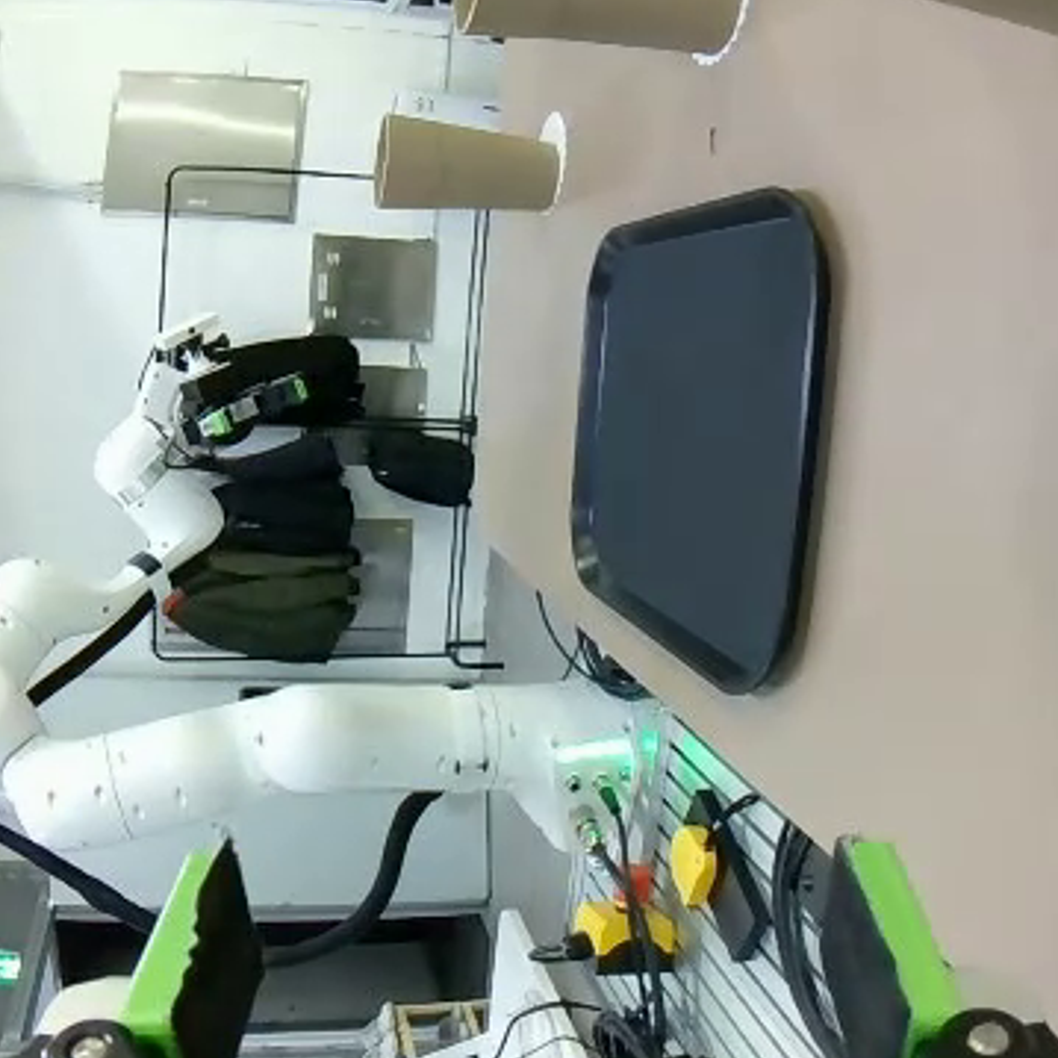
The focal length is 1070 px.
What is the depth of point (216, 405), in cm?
113.1
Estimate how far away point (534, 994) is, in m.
1.22
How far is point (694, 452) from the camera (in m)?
0.64
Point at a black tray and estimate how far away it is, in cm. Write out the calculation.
Pixel: (705, 302)
Edge pixels: (680, 654), (717, 202)
Apparent span = sqrt((717 - 680)^2 + (654 - 202)^2) = 454 px
Actual span: about 26.7 cm
Depth = focal length * actual span / apparent span = 1070 * 26.7 / 454 = 62.9 cm
